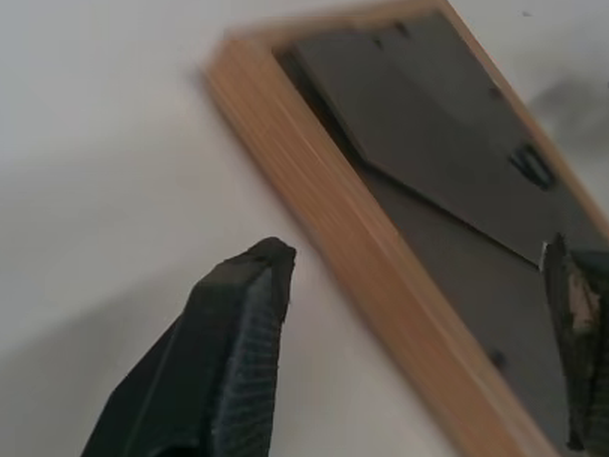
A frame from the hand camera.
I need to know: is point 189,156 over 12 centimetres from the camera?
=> Yes
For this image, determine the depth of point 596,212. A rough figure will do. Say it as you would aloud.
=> Twenty-three centimetres
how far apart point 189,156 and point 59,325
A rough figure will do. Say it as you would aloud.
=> Six centimetres
